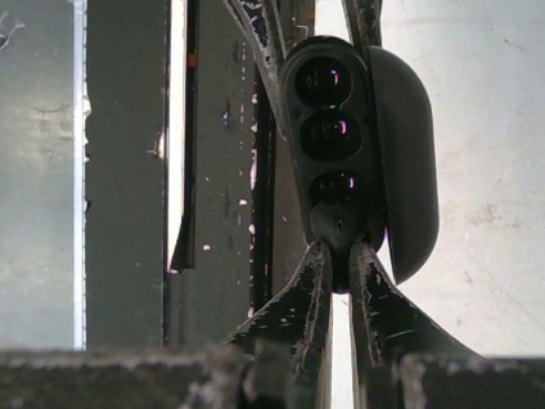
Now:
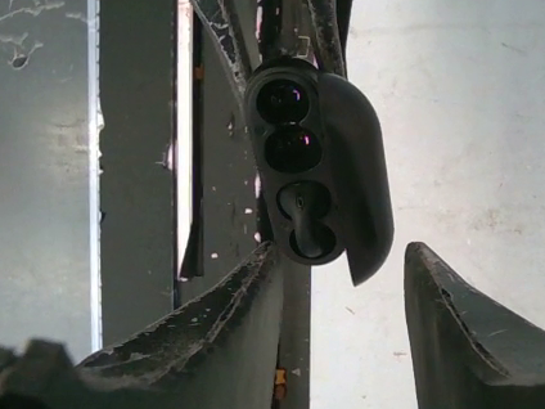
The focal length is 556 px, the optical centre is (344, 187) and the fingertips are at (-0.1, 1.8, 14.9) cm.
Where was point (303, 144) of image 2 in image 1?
[339, 131]
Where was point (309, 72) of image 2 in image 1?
[351, 52]
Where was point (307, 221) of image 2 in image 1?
[349, 213]
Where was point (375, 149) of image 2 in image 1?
[426, 133]
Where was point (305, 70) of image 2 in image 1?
[347, 48]
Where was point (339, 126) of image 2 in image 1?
[391, 107]
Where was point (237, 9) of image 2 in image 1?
out of view
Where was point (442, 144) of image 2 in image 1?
[443, 139]
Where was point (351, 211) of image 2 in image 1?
[398, 201]
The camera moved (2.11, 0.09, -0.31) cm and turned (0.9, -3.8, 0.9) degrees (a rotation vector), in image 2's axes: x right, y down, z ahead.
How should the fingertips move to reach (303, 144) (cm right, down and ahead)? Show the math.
Same point in image 1: (339, 131)
Lens distortion: small
Corrected for the turn = (339, 131) rotated by (-0.9, 3.8, -0.9) degrees = (375, 140)
Disparity in x = 375 - 303 = 72 px
Pixels from centre = 375 - 344 = 31 px
Depth = (focal length * move right - pixels from centre * move ahead) / disparity = (556 * 2.11 - 31 * (-0.31)) / 72 = (1173.16 - (-9.61)) / 72 = 1182.77 / 72 = 16.4 cm
Right of the camera = (x - centre x) * depth / focal length = (303 - 344) * 16.4 / 556 = -1.2 cm
Down from the camera = (y - centre y) * depth / focal length = (144 - 187) * 16.4 / 556 = -1.3 cm
Offset = (right, down, depth) - fingertips = (-1.2, -1.3, 16.4) - (-0.1, 1.8, 14.9) = (-1.1, -3.1, 1.5) cm
Between the fingers? no
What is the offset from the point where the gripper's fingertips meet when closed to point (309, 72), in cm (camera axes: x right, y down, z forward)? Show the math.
Same point in image 1: (351, 52)
Lens distortion: small
Corrected for the turn = (351, 52) rotated by (-0.9, 3.8, -0.9) degrees = (386, 60)
Disparity in x = 386 - 309 = 77 px
Pixels from centre = 386 - 344 = 42 px
Depth = (focal length * move right - pixels from centre * move ahead) / disparity = (556 * 2.11 - 42 * (-0.31)) / 77 = (1173.16 - (-13.02)) / 77 = 1186.18 / 77 = 15.4 cm
Right of the camera = (x - centre x) * depth / focal length = (309 - 344) * 15.4 / 556 = -1.0 cm
Down from the camera = (y - centre y) * depth / focal length = (72 - 187) * 15.4 / 556 = -3.2 cm
Offset = (right, down, depth) - fingertips = (-1.0, -3.2, 15.4) - (-0.1, 1.8, 14.9) = (-0.9, -5.0, 0.5) cm
Between the fingers? no
